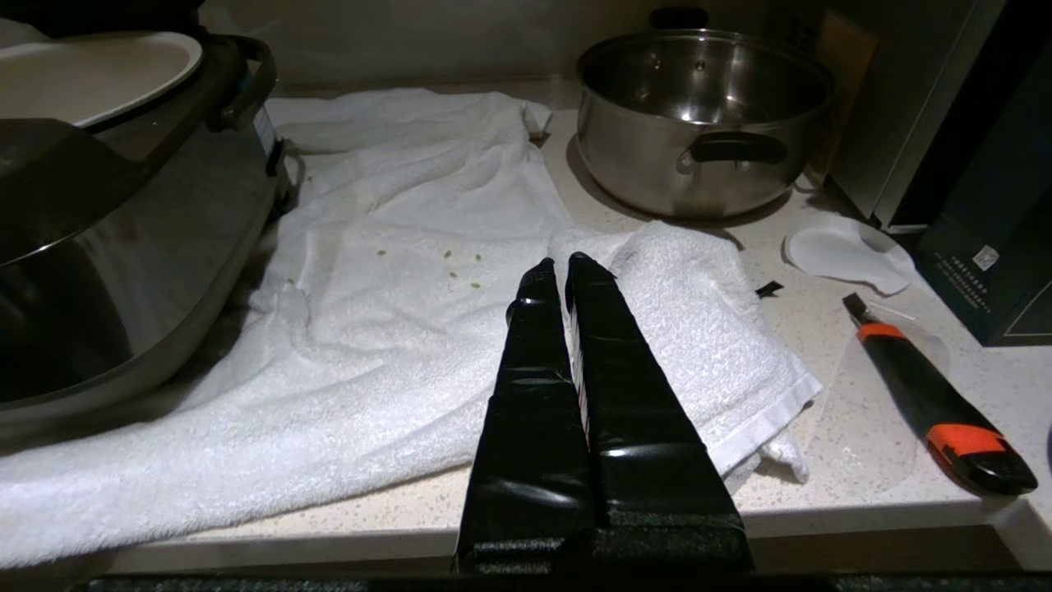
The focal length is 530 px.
Would the orange-and-black knife go between two walls 0.08 metres apart? (yes/no)
yes
So how far away from us is the orange-and-black knife in this picture? I need it in metres.
0.359 metres
